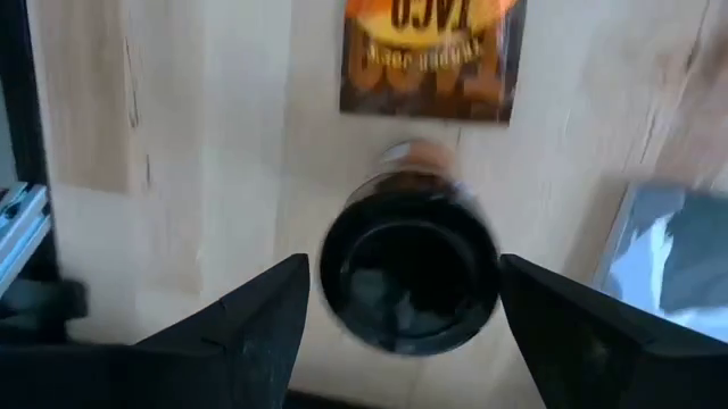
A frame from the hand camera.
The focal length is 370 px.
The 3D distance between the spot at (x=681, y=330) and the spot at (x=494, y=195) comes to 5 inches.
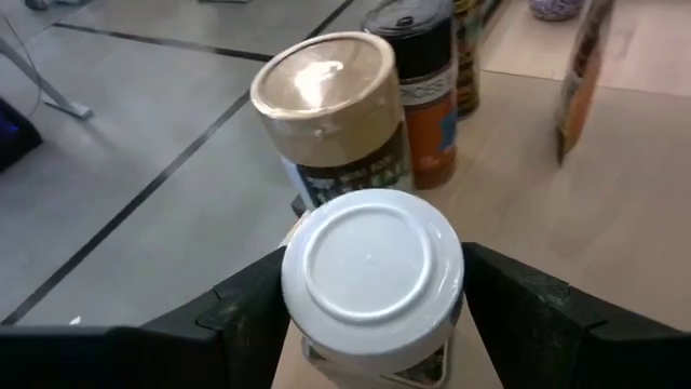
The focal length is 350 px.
The 3D distance between the spot at (x=205, y=182) and the spot at (x=459, y=351) comes to 65 inches.
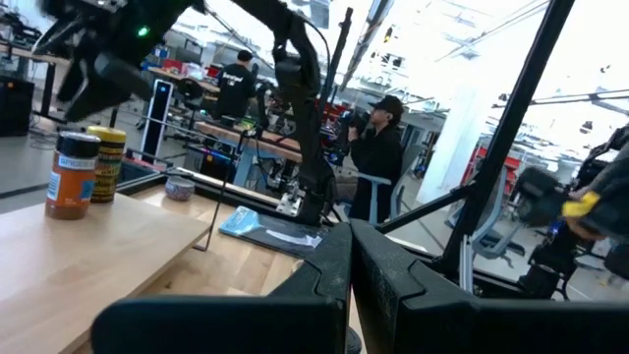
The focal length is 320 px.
The 3D distance between the spot at (x=22, y=271) and the spot at (x=585, y=68) comes to 187 inches.
